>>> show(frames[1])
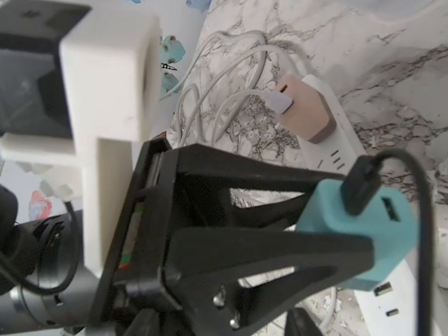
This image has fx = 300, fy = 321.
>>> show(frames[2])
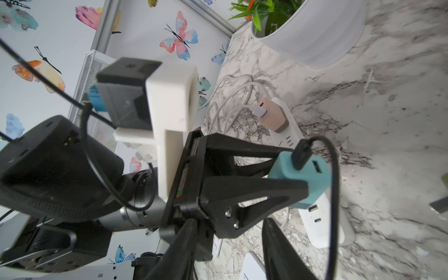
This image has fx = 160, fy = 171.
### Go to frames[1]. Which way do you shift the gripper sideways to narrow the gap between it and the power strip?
Right.

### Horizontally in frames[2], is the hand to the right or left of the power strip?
Left.

